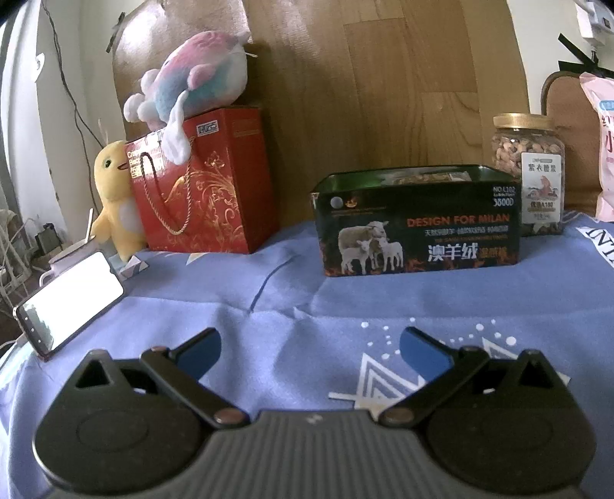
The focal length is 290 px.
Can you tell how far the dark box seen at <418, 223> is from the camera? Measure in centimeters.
Approximately 24 cm.
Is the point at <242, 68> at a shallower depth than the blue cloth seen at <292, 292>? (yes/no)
No
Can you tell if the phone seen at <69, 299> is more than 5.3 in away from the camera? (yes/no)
Yes
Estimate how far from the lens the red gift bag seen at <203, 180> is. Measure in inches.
13 in from the camera.
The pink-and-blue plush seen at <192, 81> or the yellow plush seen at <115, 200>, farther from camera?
It's the yellow plush.
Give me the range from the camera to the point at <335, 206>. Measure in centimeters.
It's 25 cm away.
